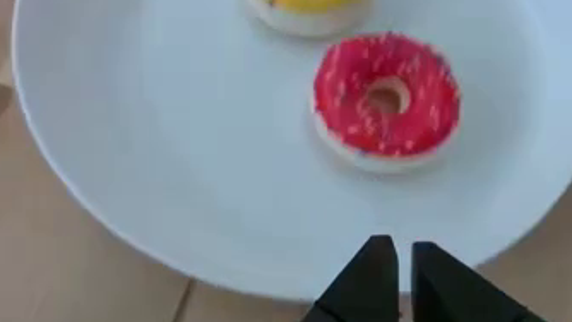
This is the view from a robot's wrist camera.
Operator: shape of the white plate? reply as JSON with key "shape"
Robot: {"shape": "round"}
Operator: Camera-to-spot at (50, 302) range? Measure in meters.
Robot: 0.172 m.
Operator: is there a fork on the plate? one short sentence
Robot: No, there's no fork on the plate.
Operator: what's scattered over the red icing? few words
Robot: small sprinkles, many of them light-colored
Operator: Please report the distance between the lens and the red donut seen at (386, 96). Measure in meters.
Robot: 0.184 m.
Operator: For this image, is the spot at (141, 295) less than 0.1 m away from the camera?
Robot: No.
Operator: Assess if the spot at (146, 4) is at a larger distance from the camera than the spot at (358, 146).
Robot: Yes.
